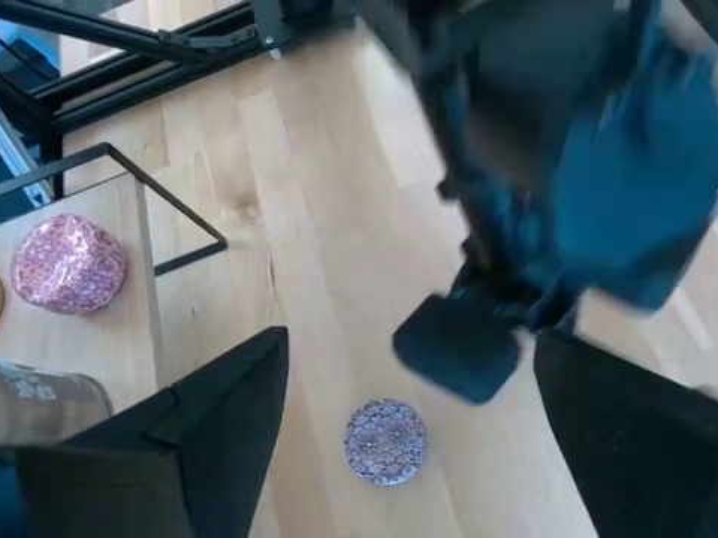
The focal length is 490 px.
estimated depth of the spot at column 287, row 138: 0.534 m
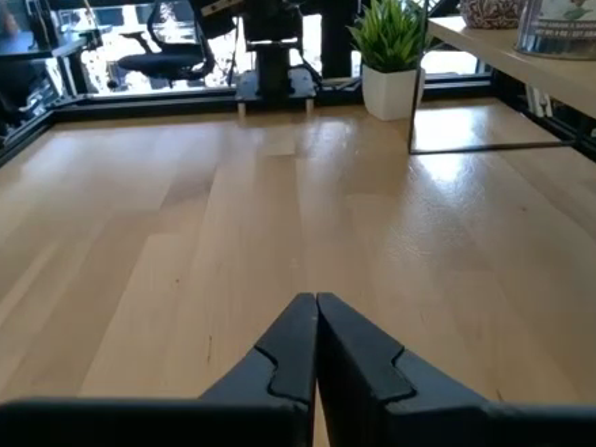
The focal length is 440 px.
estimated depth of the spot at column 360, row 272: 0.343 m
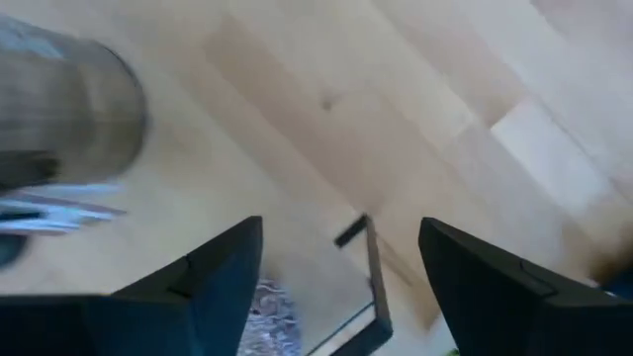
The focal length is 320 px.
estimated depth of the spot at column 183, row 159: 0.171 m
